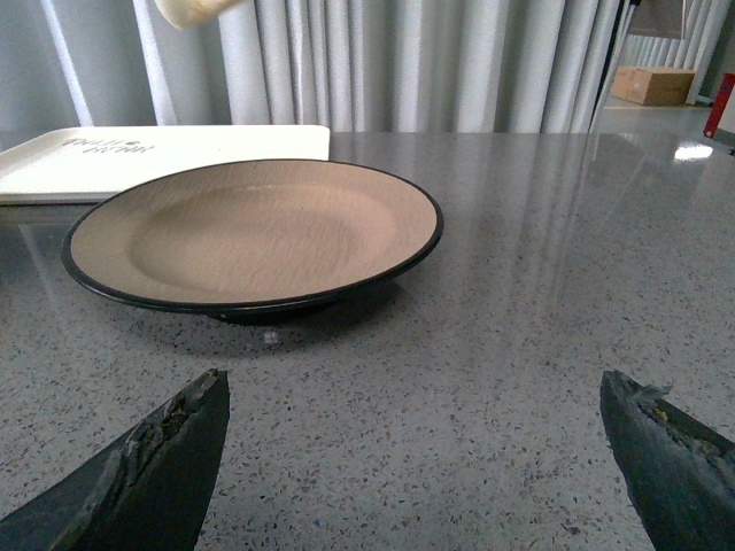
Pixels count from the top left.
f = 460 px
From fingertips to the plate near 246,238, what's the distance?
=> 24.7 cm
